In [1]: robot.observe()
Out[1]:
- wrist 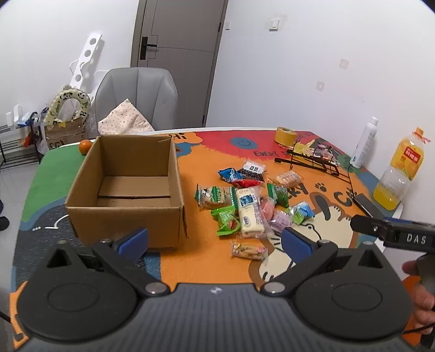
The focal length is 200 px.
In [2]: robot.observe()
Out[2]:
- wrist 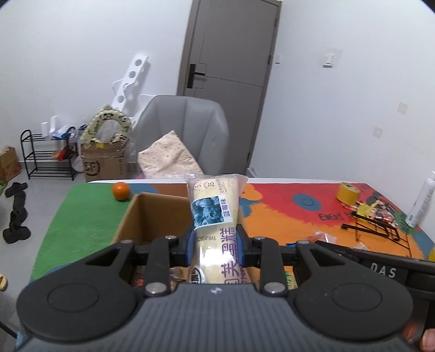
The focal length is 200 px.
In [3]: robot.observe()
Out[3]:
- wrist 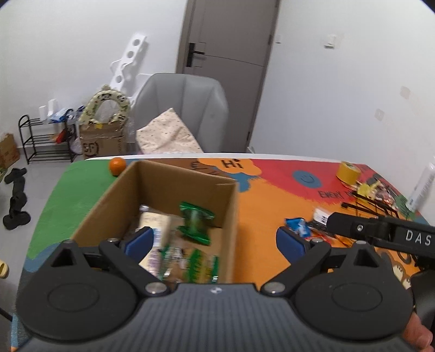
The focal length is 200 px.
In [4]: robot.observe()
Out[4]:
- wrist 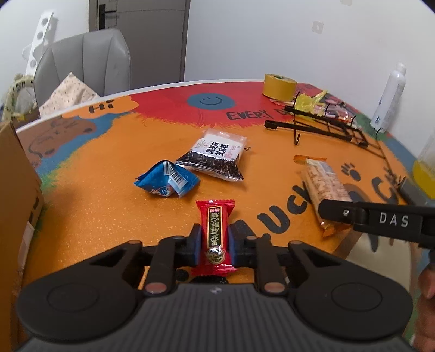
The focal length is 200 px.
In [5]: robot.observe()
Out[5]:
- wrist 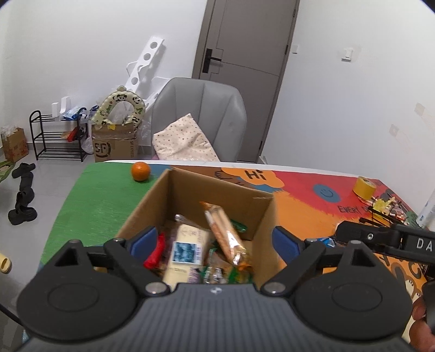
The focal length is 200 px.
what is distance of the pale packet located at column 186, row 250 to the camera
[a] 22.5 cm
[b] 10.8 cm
a
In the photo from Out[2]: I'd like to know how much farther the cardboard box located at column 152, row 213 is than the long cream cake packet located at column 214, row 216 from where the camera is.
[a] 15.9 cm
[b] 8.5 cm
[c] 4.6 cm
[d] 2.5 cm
a
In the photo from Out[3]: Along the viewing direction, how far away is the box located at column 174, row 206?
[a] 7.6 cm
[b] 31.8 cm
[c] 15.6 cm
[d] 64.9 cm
b
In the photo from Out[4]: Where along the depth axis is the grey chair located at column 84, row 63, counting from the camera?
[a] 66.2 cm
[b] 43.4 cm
a
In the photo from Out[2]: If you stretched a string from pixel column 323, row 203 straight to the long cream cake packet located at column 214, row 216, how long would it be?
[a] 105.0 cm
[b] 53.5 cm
b
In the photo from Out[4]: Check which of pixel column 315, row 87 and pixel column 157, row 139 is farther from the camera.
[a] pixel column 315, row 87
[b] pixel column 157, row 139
a
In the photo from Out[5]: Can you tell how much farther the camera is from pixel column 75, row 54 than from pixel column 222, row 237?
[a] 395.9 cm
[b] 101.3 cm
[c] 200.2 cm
b
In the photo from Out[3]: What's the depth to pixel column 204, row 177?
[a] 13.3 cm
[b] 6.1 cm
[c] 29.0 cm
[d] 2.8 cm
c
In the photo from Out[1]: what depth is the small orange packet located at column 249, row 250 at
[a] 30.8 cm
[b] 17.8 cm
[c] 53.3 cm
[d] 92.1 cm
a
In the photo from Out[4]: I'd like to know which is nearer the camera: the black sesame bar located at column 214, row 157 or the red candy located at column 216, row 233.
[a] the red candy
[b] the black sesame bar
a
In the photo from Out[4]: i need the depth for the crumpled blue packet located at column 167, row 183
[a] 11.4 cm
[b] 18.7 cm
b
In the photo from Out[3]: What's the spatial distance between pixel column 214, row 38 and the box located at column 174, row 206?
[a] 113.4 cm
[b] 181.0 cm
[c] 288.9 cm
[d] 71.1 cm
b
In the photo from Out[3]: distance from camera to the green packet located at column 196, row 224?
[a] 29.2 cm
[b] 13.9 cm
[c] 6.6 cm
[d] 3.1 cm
a
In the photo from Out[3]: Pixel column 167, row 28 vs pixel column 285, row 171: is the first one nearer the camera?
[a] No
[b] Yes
a
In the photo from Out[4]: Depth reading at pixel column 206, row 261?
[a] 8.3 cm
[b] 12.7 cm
b
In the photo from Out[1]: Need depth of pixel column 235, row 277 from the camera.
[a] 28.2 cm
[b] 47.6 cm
a
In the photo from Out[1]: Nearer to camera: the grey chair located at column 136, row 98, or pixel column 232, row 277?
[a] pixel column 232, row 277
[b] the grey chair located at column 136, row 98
a
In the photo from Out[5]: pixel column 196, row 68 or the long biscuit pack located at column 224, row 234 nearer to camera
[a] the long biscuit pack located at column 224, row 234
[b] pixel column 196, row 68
a
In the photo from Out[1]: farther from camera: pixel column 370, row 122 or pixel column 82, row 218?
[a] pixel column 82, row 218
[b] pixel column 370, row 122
b
